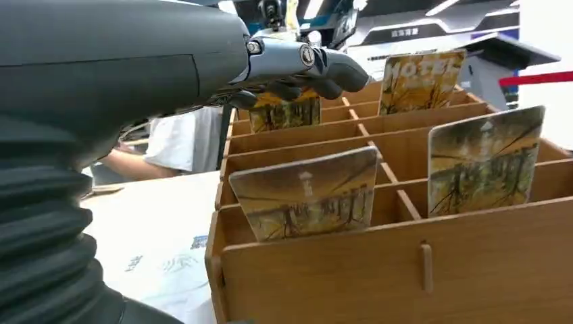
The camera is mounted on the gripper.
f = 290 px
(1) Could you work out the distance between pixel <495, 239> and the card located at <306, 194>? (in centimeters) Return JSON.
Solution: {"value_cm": 9}
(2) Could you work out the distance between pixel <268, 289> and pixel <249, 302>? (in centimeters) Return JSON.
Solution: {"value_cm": 1}
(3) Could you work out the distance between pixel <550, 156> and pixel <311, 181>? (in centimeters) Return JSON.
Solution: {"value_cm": 15}
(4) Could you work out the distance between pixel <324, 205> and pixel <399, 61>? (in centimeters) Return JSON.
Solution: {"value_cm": 13}
